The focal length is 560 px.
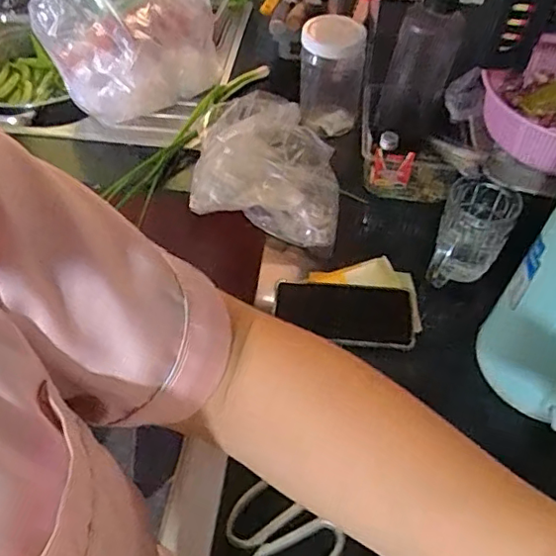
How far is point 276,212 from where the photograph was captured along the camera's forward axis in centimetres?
73.4

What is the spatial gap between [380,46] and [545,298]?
0.561 meters

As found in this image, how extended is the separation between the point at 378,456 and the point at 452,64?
629mm

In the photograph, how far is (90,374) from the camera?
0.794 feet

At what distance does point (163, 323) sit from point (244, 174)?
516 mm

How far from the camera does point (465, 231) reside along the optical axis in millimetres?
629

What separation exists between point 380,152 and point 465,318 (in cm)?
24.0

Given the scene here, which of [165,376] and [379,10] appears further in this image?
[379,10]

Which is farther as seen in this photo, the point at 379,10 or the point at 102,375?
the point at 379,10

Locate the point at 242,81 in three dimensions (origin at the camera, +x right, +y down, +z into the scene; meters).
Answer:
(-0.060, -0.334, 0.961)

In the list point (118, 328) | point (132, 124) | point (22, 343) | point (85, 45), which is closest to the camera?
point (22, 343)

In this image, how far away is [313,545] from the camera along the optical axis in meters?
0.495

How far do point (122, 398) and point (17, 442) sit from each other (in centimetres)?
6.3

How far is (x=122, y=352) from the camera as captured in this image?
0.799 feet

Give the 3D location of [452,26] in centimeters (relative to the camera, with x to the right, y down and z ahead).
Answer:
(20.7, -29.8, 66.6)

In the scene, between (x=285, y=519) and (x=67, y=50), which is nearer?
(x=285, y=519)

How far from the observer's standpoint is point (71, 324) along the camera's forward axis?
0.745 feet

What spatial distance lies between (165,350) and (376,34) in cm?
77.3

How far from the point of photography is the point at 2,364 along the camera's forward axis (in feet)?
0.662

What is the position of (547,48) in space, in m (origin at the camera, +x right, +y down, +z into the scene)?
(0.346, -0.294, 0.720)

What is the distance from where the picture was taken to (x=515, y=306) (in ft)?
1.778

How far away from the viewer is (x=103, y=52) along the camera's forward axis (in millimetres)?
809

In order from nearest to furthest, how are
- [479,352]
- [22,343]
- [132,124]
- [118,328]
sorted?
1. [22,343]
2. [118,328]
3. [479,352]
4. [132,124]
